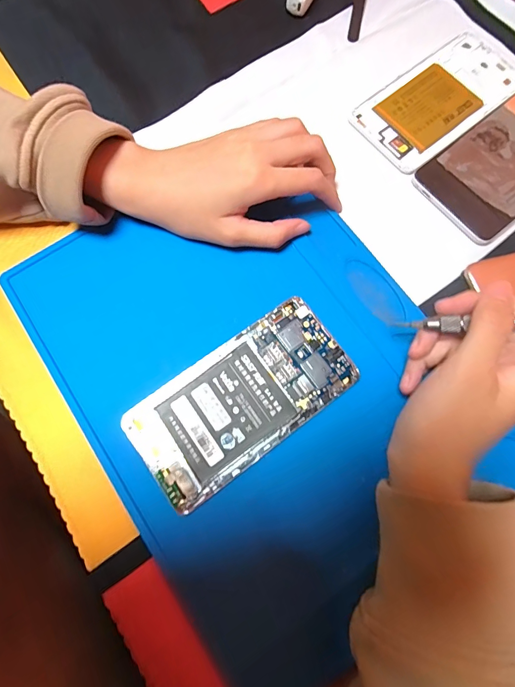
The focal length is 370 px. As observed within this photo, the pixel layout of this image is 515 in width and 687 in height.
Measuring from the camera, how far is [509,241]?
0.896ft

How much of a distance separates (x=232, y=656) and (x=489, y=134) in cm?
39.6

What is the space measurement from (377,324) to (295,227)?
0.089 metres

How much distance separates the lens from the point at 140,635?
0.226 meters

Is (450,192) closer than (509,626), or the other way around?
(509,626)

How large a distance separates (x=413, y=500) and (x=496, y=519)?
0.035m

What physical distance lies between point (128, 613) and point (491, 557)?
0.642 ft

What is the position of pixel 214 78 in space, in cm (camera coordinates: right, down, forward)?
(-3.6, -21.9, 29.2)

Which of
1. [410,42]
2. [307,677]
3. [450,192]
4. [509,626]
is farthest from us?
[410,42]

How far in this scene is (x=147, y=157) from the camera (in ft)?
0.798

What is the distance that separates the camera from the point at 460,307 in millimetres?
210

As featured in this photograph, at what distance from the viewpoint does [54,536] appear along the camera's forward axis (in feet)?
1.237

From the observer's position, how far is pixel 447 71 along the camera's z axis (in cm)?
30.2

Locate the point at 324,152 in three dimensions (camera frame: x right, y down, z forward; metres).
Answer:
(0.045, -0.128, 0.242)

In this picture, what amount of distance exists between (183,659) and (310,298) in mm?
231

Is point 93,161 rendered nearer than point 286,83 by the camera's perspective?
Yes

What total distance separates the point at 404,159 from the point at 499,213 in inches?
3.12

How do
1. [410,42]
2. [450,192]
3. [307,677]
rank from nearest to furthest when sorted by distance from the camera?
[307,677], [450,192], [410,42]

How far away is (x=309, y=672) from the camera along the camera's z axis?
0.217 meters

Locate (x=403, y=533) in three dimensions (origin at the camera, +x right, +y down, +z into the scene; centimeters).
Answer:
(7.3, 9.3, 19.4)

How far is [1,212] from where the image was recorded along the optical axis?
24.7 cm

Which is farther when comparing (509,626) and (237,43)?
(237,43)

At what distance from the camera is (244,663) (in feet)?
0.735
